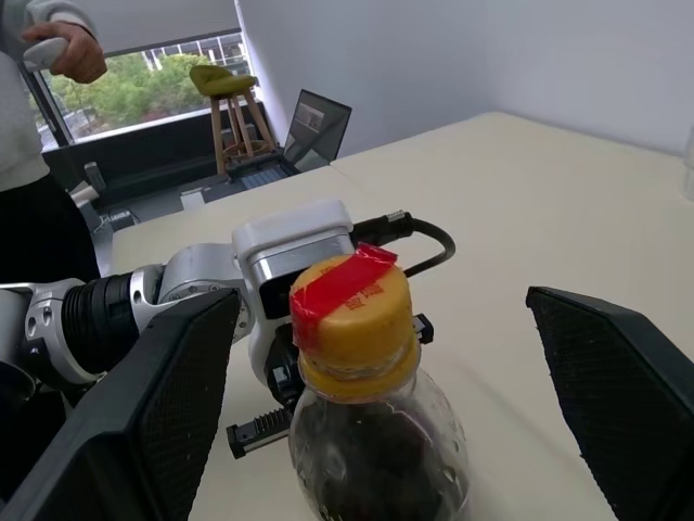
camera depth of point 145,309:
9.5 inches.
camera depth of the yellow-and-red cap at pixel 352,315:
3.5 inches.
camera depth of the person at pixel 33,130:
27.4 inches.
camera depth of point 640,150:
24.2 inches.
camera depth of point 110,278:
10.2 inches.
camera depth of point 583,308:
3.2 inches.
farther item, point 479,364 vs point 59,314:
Point 479,364.
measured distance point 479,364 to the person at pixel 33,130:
30.5 inches.
